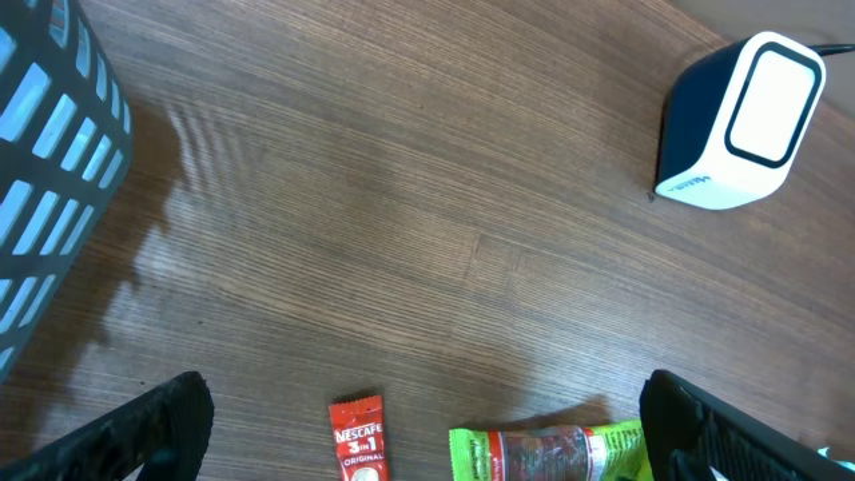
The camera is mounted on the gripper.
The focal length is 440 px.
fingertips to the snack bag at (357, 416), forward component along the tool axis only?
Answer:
13 cm.
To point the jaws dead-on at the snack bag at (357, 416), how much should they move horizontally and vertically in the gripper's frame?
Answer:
Left by 5 cm, then down by 16 cm.
